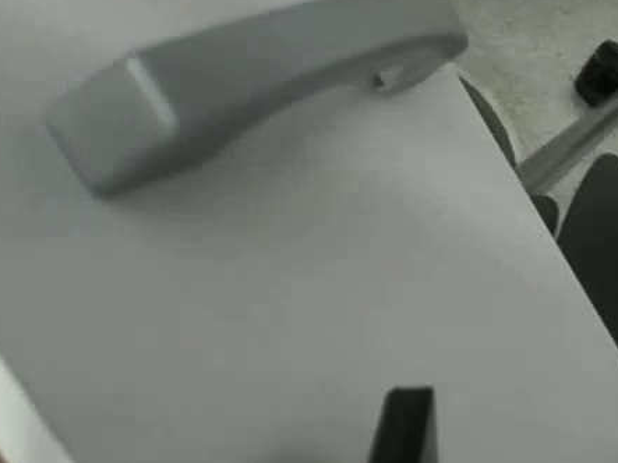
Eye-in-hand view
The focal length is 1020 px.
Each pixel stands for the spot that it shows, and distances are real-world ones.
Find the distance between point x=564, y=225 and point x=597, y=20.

0.427 metres.

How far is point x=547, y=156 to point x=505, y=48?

0.342 metres.

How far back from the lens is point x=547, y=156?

0.572 metres.

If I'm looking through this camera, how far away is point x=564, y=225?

0.476 metres.

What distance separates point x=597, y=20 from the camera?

0.846 metres.

